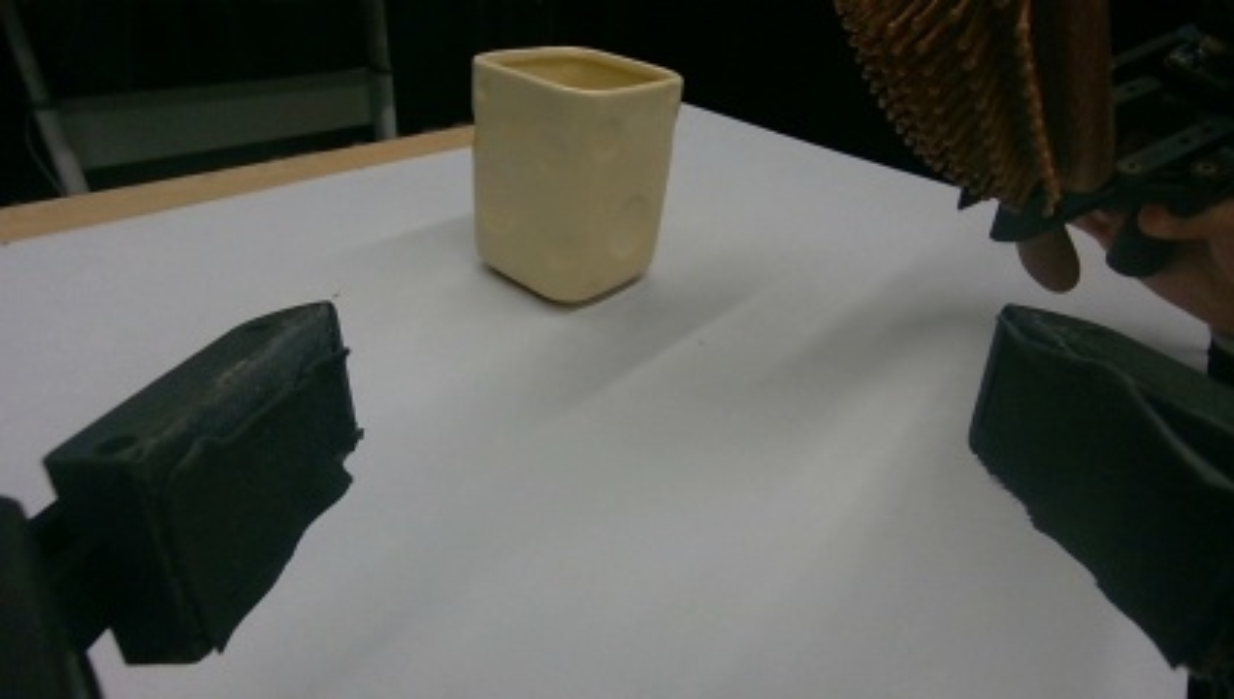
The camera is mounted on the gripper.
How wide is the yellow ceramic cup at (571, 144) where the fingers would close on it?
9.5 cm
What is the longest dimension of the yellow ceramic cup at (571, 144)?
13.9 cm
